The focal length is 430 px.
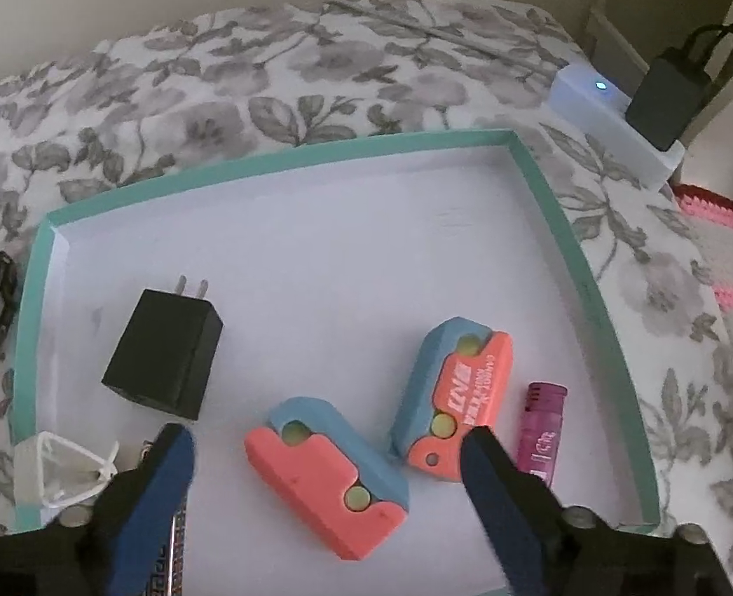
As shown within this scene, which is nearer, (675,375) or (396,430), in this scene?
(396,430)

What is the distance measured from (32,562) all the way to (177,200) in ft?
0.688

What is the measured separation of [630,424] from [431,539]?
4.20 inches

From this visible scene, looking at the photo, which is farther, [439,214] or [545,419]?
[439,214]

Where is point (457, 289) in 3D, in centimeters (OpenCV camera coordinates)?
(4.7, -0.5, 21.8)

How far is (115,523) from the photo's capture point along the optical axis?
0.062 m

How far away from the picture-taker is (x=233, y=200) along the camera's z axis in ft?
0.772

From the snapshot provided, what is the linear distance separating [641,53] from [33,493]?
0.595 m

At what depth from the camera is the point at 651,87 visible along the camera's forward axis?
0.217 metres

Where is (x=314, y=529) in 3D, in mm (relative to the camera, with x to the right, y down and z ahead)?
(-19, 91, 152)

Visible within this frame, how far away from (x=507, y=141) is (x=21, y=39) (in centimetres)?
53.9

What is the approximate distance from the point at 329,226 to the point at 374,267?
1.36 inches

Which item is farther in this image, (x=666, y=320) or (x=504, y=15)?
(x=504, y=15)

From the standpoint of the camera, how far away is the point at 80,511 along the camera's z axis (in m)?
0.063

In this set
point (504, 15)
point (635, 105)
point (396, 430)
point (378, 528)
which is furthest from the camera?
point (504, 15)

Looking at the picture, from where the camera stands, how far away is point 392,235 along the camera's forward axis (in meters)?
0.230

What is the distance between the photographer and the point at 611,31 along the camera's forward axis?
37.4cm

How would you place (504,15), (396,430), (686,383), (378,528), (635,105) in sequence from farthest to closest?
(504,15)
(635,105)
(686,383)
(396,430)
(378,528)

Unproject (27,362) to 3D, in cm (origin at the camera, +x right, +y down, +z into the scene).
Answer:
(-17.1, 3.2, 16.8)

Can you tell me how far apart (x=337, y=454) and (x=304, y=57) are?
0.295 metres

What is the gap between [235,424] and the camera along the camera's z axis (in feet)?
0.603

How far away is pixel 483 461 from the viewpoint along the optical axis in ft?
0.303

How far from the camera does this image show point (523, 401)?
0.193 m
